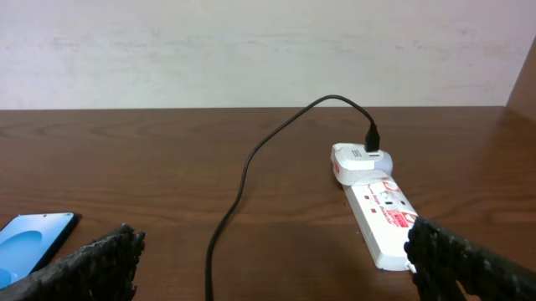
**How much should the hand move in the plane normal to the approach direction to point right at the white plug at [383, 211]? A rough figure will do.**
5 in right, then 5 in down

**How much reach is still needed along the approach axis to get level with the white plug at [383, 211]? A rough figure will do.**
Approx. 7 in

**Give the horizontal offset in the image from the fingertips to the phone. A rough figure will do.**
10 in left

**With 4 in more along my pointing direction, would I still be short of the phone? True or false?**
True

